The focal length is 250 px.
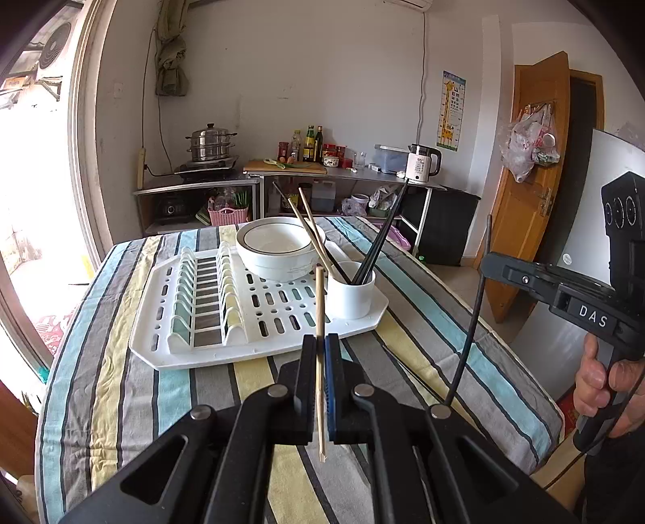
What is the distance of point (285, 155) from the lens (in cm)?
149.1

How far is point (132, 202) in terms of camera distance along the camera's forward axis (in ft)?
3.366

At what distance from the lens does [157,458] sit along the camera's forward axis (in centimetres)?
4.3

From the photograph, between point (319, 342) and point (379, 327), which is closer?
point (319, 342)

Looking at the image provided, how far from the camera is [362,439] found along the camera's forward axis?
0.065 m

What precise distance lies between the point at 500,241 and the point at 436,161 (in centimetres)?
90.9

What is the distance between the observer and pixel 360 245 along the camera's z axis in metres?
0.586

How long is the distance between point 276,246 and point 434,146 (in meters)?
1.820

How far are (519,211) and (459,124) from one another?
857 millimetres

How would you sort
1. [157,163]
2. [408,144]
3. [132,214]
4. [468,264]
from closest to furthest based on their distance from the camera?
[132,214] < [157,163] < [408,144] < [468,264]

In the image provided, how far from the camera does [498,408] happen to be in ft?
0.771

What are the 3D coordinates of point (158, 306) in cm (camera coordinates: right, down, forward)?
(-25.9, 4.7, 33.9)

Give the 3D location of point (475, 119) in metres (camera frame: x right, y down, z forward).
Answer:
(1.340, -1.351, 1.484)

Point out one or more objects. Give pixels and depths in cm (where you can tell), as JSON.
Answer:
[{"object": "counter", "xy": [120, 382], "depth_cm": 22.2}, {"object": "wooden chopstick", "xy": [320, 322]}, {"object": "white bowl", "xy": [278, 251]}, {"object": "white drying rack", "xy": [193, 350], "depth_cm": 27.8}, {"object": "white cup", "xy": [349, 298], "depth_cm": 33.6}]

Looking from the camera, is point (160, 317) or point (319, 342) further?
point (160, 317)

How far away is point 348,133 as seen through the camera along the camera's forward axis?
1.497m

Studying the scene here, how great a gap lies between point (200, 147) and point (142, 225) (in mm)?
562

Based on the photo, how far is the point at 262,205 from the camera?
1.283 metres
